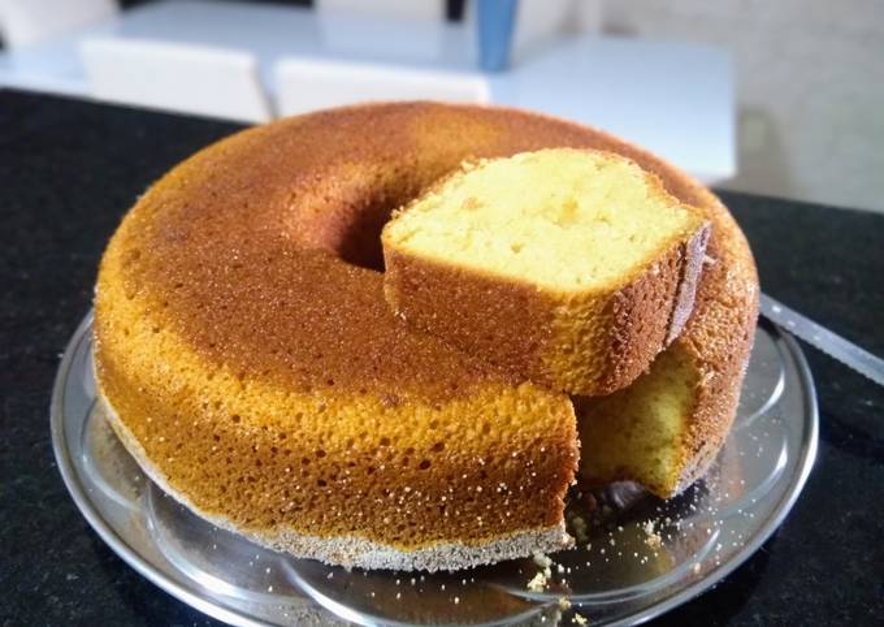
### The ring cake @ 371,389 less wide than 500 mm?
Yep.

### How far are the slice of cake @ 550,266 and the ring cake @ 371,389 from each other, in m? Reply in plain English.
The direct distance between the slice of cake @ 550,266 and the ring cake @ 371,389 works out to 0.074 m.

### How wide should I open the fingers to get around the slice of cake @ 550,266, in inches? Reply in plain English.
The width across the slice of cake @ 550,266 works out to 3.2 in.

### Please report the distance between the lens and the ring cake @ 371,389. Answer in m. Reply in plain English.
In this image, the depth of the ring cake @ 371,389 is roughly 0.466 m.

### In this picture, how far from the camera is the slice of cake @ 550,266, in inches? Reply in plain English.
From the viewpoint of this photo, the slice of cake @ 550,266 is 18.4 in away.

